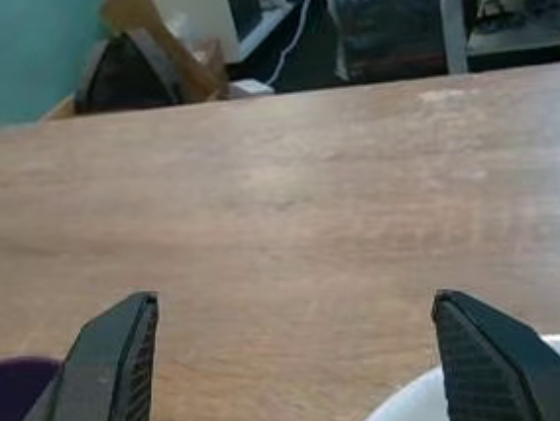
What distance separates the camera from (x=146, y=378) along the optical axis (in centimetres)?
9.4

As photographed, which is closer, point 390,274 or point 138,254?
point 390,274

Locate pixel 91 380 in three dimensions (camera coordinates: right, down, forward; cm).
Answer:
(-2.0, 1.8, 8.0)

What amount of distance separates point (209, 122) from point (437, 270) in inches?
11.68

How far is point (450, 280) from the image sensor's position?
15.06 inches

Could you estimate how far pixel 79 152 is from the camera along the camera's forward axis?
2.132ft

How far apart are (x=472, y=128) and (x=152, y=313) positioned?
17.64 inches

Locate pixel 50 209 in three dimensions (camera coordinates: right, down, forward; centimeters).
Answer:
(-16.8, -0.1, 56.4)

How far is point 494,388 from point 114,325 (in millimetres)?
43

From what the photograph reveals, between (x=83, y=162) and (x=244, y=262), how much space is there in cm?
24.7

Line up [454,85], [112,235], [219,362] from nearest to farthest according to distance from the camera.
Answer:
[219,362] → [112,235] → [454,85]

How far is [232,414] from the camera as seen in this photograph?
33.2cm

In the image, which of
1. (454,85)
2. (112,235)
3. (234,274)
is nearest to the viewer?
(234,274)

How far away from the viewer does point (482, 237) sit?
1.339 ft

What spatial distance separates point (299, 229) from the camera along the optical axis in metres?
0.456

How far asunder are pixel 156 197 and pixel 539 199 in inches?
9.66

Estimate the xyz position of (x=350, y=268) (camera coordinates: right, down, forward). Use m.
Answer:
(0.035, 0.029, 0.409)

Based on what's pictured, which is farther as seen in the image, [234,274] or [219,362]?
[234,274]

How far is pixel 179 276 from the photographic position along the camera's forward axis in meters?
0.441

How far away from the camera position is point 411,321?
363 millimetres

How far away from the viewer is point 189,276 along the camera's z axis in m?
0.438

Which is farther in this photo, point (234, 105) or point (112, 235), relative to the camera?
point (234, 105)

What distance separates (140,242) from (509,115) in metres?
0.250
